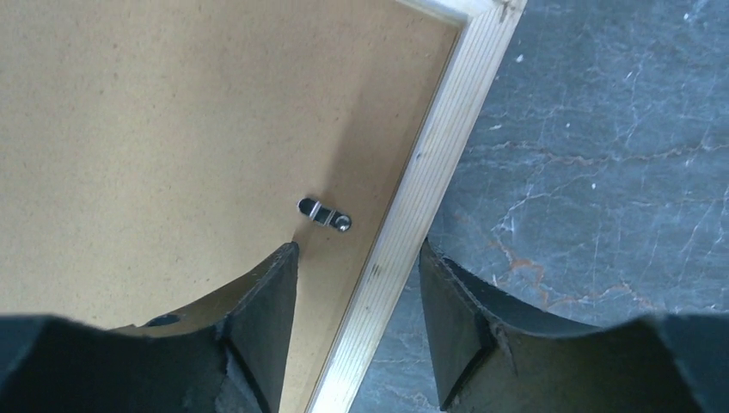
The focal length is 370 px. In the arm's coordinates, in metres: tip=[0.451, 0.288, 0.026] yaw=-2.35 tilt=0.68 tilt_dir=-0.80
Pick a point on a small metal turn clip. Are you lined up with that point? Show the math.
Small metal turn clip: pixel (327, 217)
Where the gripper would land if it went straight down: (358, 244)
Error right in the picture ≈ -0.013 m
Error up in the picture ≈ 0.013 m
Picture right, in the arm's axes = (cos(yaw), sin(yaw)) = (cos(-2.35), sin(-2.35)) = (-0.703, -0.711)
Picture up, in the arm's axes = (-sin(yaw), cos(yaw)) = (0.711, -0.703)
Move = error right × picture right + error up × picture up = -0.013 × (-0.703, -0.711) + 0.013 × (0.711, -0.703) = (0.018, 0.000) m
Target = tip + move = (0.451, 0.288) + (0.018, 0.000) = (0.469, 0.288) m
Distance to move = √(0.018² + 0.000²) = 0.018 m
Lined up (within 0.02 m)? 0.018 < 0.02, so yes
